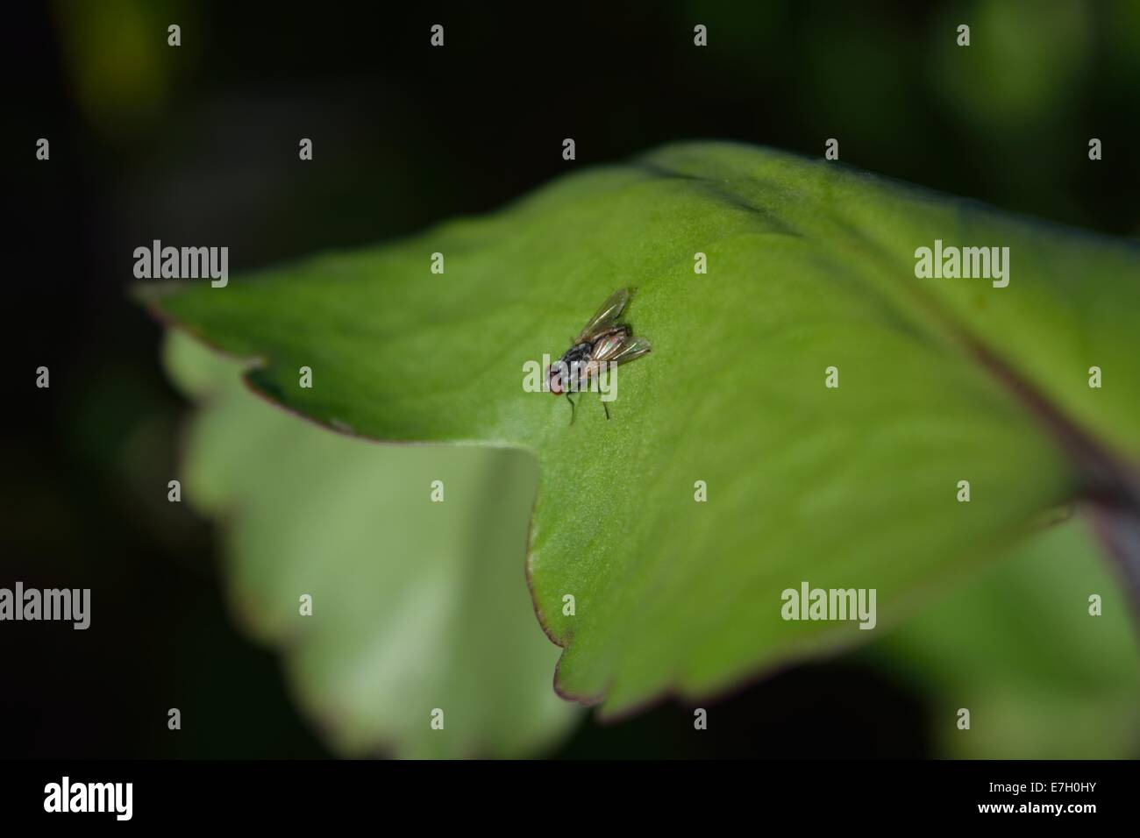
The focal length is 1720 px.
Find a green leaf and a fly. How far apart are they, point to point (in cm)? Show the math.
Green leaf: at (375, 575), depth: about 14.4 cm
Fly: at (596, 350), depth: about 9.7 cm
Difference in the image plane: about 2.5 cm
Depth difference = 14.4 - 9.7 = 4.7 cm
Straight-line distance = sqrt(difference in the image plane^2 + depth difference^2) = sqrt(2.5^2 + 4.7^2) = 5.3 cm
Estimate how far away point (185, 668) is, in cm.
17.8
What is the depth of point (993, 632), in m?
0.156
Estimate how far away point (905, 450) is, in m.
0.078
